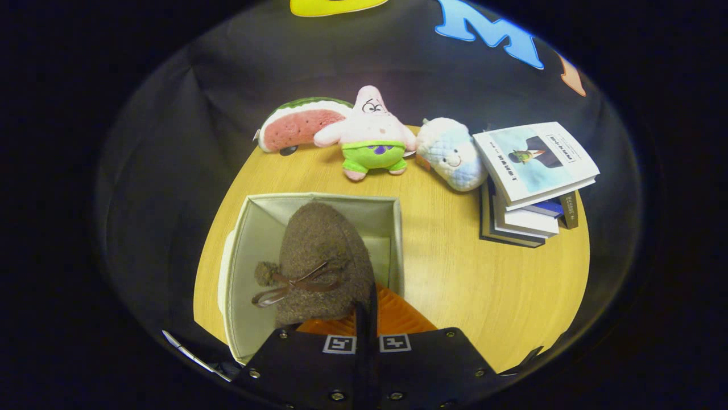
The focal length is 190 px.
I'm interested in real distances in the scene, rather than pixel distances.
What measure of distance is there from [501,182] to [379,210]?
202 mm

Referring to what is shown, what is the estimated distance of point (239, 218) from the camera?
0.192 metres

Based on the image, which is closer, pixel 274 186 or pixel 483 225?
pixel 483 225

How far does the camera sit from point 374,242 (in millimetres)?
331

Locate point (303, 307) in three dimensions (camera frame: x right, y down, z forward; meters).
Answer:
(-0.043, 0.070, 0.100)

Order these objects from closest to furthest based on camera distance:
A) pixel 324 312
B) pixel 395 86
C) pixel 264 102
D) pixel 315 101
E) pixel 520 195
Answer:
pixel 324 312, pixel 520 195, pixel 315 101, pixel 395 86, pixel 264 102

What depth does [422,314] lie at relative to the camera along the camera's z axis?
10.64 inches

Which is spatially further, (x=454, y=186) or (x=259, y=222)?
(x=454, y=186)

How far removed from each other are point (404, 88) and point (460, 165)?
35.3 cm

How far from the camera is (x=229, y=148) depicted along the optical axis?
705mm

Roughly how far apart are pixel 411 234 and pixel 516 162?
0.810 ft

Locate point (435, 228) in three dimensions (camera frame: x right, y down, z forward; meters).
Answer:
(0.128, 0.036, 0.347)

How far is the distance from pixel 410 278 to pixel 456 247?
111 millimetres

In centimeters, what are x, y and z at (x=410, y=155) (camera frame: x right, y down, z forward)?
(10.2, -16.4, 44.0)

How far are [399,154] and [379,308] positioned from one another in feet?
1.068

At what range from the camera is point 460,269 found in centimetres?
30.3

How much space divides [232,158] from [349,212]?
3.020ft

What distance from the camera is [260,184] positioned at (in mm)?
432

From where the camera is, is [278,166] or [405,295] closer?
[405,295]

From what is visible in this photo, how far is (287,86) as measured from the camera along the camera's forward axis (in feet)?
1.425

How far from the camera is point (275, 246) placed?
252 mm

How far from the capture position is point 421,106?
19.25 inches

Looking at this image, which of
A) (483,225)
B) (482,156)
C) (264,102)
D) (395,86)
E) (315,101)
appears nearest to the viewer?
(482,156)
